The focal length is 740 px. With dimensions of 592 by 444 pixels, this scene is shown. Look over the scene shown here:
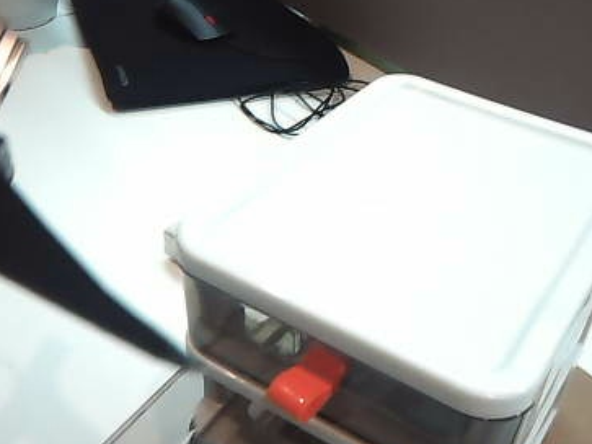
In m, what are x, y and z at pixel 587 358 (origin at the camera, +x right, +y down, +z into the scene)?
(0.223, 0.104, 0.552)

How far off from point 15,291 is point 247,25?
50.2 centimetres

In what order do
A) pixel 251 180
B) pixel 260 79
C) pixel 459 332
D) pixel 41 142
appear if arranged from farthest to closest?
pixel 260 79, pixel 41 142, pixel 251 180, pixel 459 332

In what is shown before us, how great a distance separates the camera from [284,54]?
90.6cm

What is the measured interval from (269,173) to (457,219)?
74mm

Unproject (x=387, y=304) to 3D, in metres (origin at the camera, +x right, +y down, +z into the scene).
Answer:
(0.029, 0.027, 0.236)

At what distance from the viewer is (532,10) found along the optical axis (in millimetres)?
699

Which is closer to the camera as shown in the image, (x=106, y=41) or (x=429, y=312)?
(x=429, y=312)

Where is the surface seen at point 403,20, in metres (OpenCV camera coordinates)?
(0.122, -0.228, 0.845)

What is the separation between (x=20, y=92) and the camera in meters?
0.853

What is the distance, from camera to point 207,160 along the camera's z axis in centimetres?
75.6

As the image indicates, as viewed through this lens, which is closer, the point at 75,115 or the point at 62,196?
the point at 62,196

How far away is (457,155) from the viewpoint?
30.7cm

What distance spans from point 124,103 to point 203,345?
1.944ft

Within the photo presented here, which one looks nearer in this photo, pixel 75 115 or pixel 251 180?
pixel 251 180

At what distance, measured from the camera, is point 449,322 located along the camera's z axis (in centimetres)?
23.1

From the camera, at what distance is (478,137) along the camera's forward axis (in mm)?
319

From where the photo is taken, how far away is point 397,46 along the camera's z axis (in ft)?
2.852

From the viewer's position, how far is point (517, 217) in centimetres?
27.4

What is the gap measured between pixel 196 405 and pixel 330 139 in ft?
0.403

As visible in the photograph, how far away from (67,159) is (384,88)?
18.90 inches

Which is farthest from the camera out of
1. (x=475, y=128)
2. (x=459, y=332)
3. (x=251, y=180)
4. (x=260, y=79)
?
(x=260, y=79)

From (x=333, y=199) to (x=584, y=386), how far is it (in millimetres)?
221
